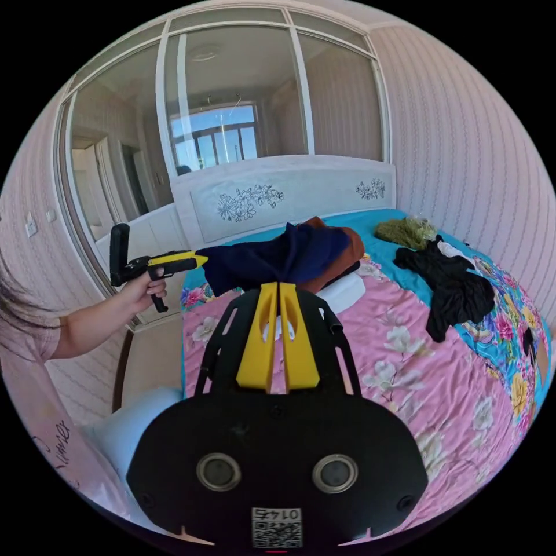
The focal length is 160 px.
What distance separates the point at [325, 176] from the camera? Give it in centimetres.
94.6
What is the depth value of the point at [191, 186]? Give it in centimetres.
73.6
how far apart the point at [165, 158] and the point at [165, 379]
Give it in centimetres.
146.8
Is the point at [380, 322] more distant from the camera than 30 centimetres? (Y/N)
Y
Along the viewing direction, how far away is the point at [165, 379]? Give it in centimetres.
89.7
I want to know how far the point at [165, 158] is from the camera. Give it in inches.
24.6
